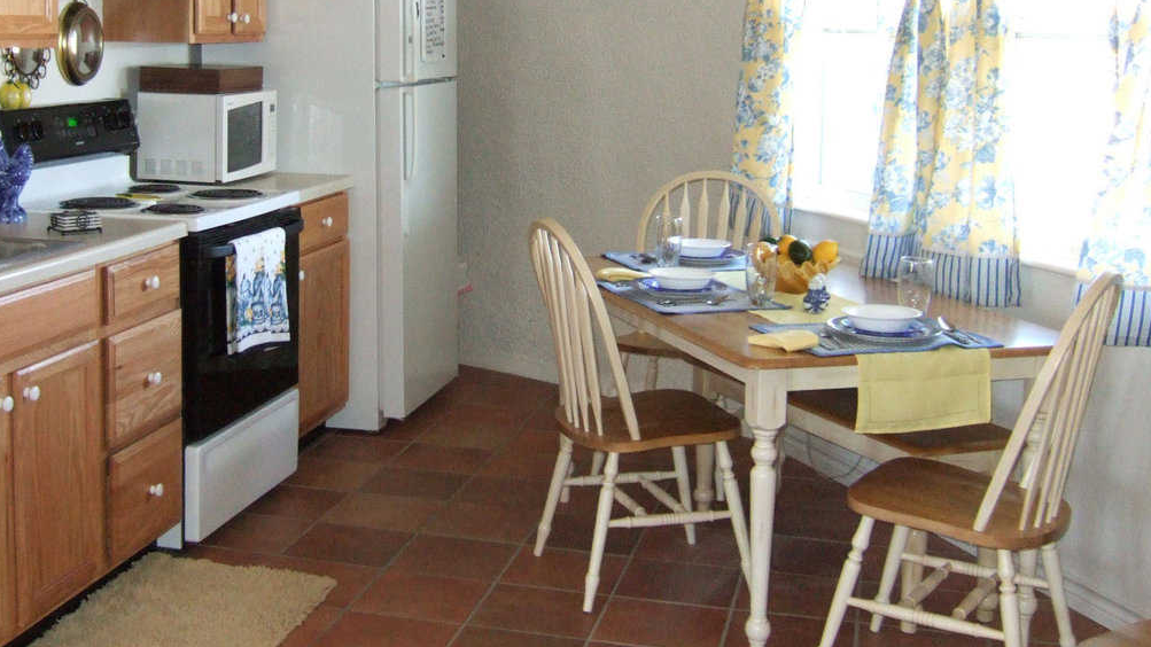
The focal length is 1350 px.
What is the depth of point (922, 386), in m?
2.846
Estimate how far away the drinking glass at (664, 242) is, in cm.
369.5
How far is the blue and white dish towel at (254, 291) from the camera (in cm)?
378.3
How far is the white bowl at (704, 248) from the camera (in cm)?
377.0
